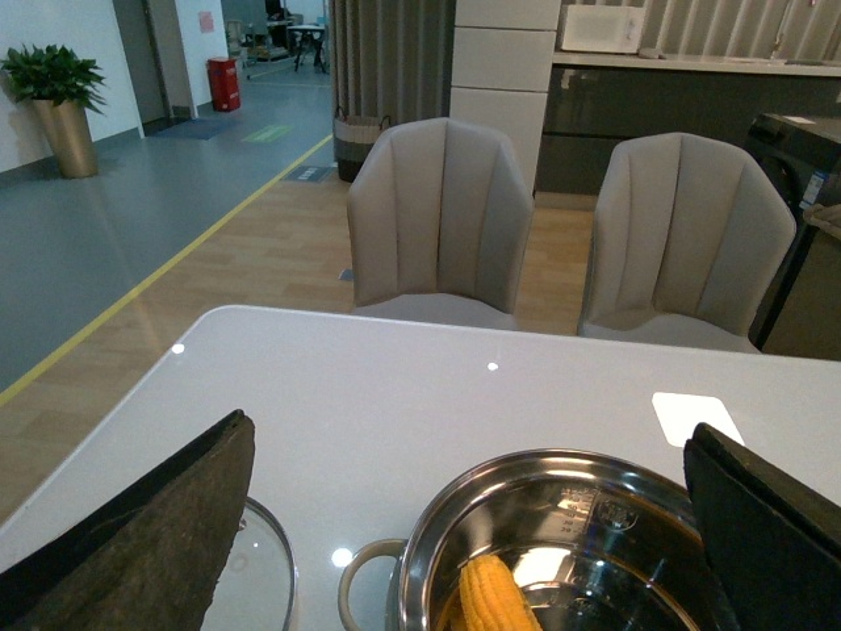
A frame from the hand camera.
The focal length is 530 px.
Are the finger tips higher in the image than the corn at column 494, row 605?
Yes
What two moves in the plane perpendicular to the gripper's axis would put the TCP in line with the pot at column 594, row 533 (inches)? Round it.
Right 5 in, down 10 in
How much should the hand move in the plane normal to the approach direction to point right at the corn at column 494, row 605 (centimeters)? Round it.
Right 4 cm, down 26 cm
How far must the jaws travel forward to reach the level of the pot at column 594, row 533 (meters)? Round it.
0.18 m
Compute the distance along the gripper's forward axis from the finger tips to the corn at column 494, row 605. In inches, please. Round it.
5 in
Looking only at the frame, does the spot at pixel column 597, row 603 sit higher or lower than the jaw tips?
Lower
